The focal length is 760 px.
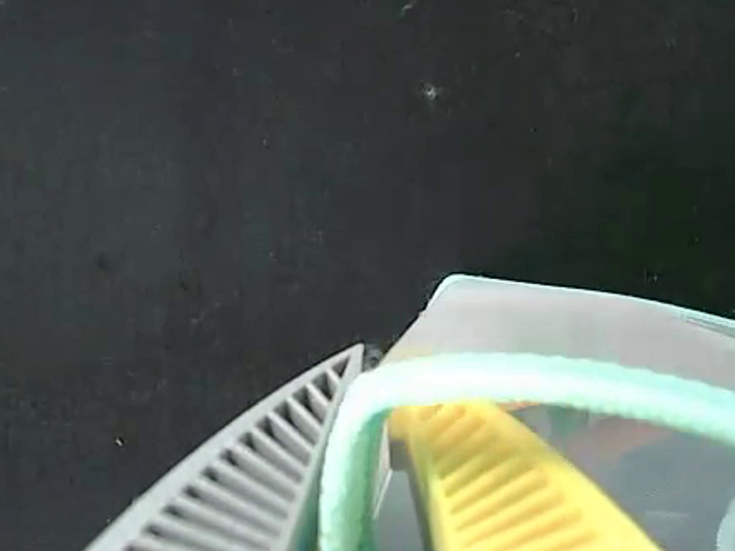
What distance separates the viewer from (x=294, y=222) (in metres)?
0.266

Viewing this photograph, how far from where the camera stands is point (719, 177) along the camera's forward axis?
0.250m

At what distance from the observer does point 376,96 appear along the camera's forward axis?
0.877ft

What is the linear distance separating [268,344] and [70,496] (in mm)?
83

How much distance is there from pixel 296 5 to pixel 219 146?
0.058 m

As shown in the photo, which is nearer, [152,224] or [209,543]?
[209,543]

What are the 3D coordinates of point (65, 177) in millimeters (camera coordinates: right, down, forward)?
(-107, -35, 278)

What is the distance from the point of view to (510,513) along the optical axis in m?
0.091

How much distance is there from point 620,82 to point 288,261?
0.131 meters

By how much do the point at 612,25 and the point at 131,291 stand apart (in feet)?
0.631

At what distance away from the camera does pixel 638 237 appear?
251 mm

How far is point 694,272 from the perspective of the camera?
24.8cm

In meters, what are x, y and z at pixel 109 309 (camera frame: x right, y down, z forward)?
(-0.089, 0.012, 0.271)

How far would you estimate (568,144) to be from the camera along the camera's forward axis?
10.14 inches

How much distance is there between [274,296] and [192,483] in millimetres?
169

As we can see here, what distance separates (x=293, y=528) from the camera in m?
0.092

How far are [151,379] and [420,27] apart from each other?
0.155 metres

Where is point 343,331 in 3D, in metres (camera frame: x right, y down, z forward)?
(-0.008, 0.019, 0.260)

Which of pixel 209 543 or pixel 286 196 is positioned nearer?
pixel 209 543

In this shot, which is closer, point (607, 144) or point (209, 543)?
point (209, 543)

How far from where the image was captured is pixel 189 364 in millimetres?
265
